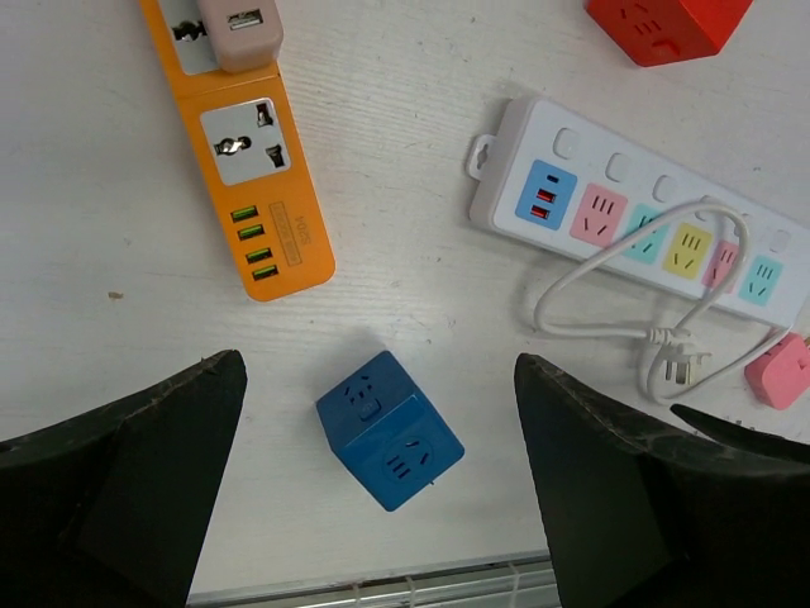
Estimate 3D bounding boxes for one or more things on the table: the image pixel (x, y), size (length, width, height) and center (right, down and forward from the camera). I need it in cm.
blue cube power socket: [377, 422], [6.1, 5.8, 6.0], [-1.2, 7.3, 30.6] cm

